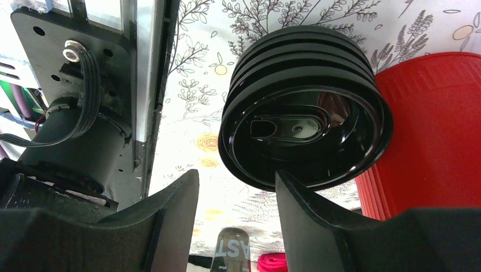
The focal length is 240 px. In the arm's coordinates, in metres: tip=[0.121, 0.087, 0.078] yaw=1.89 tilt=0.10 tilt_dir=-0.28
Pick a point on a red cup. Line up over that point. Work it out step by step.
Red cup: pixel (425, 175)
Where the gripper would land: (238, 169)
Error right in the picture: about 0.097 m
Error up in the picture: about 0.022 m, ignoring height (the point only appears below the landing spot because of the viewpoint)
Picture right, in the arm's axes = (cos(yaw), sin(yaw)) = (cos(1.89), sin(1.89)) = (-0.314, 0.949)
Picture up, in the arm's axes = (-sin(yaw), cos(yaw)) = (-0.949, -0.314)
Move = error right * picture right + error up * picture up = 0.097 * (-0.314, 0.949) + 0.022 * (-0.949, -0.314) = (-0.051, 0.085) m
Goal = tip + move = (0.121, 0.087) + (-0.051, 0.085) = (0.070, 0.172) m
Distance to move = sqrt((-0.051)^2 + 0.085^2) = 0.099 m
Already lined up (within 0.02 m)? 0.099 >= 0.02, so no
